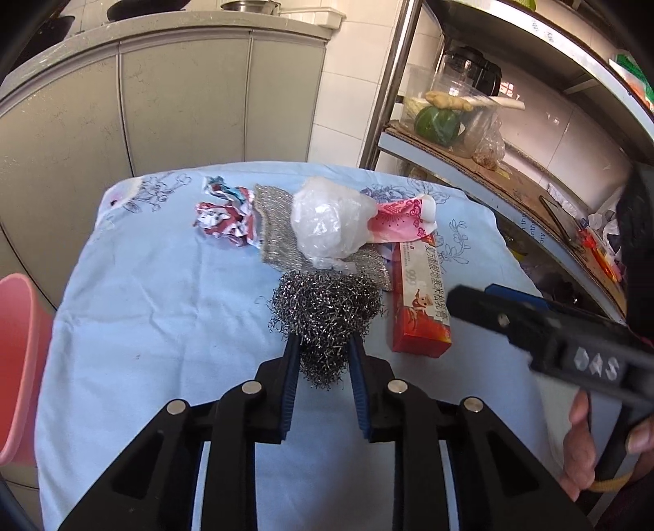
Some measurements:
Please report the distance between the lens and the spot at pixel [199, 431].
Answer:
6.3 centimeters
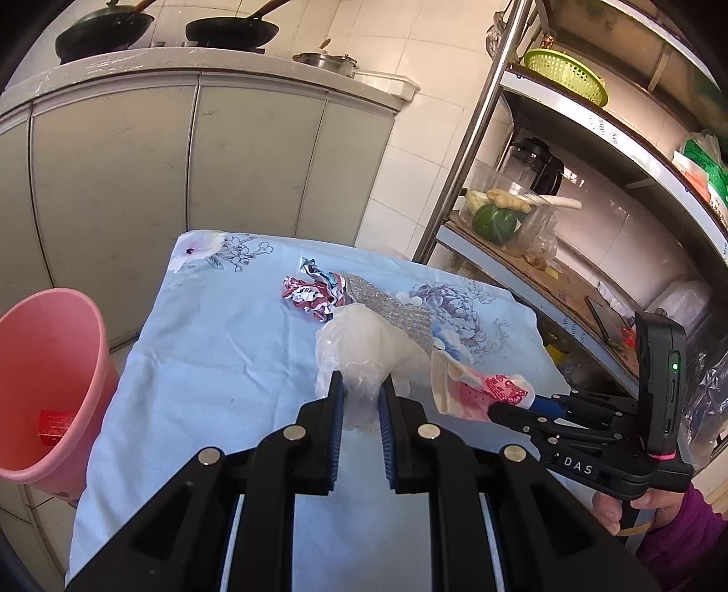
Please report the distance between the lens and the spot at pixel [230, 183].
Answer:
62.0 centimeters
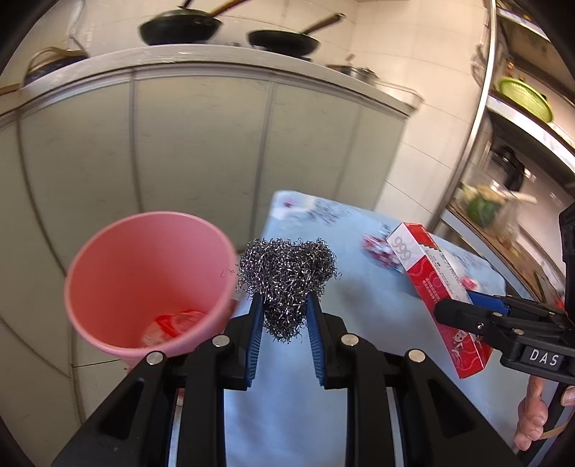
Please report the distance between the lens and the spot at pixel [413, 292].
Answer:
28.0 centimeters
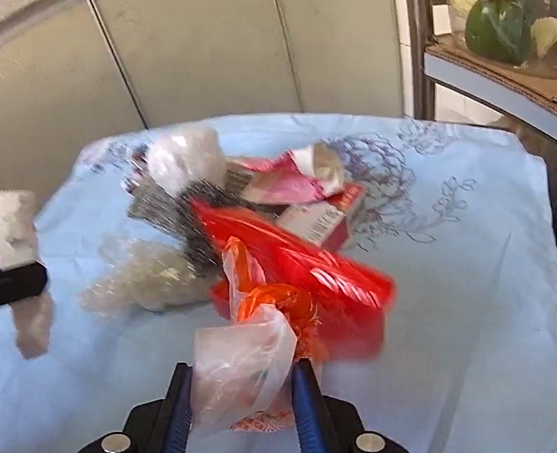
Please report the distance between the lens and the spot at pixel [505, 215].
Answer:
25.9 centimeters
